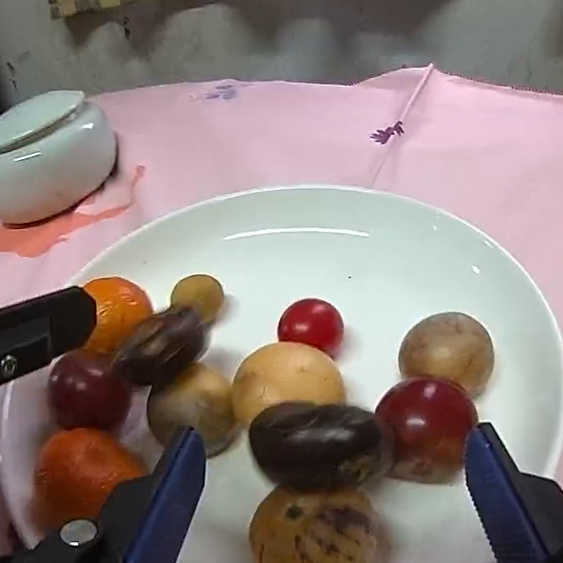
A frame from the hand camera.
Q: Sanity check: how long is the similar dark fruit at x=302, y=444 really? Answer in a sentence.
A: The overall length of the similar dark fruit at x=302, y=444 works out to 0.044 metres.
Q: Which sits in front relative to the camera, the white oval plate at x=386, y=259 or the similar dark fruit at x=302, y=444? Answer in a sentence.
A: Between the white oval plate at x=386, y=259 and the similar dark fruit at x=302, y=444, the one more in the foreground is the similar dark fruit.
